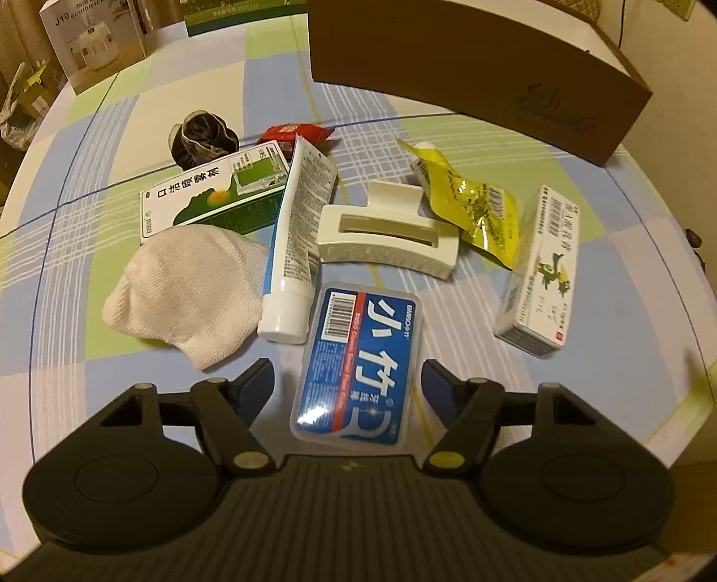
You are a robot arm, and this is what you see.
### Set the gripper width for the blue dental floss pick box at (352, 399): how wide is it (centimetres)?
It's about 5.3 cm across.

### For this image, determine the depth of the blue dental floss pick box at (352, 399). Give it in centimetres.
Roughly 15.0 cm.

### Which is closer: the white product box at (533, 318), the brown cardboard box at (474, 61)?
The white product box is nearer.

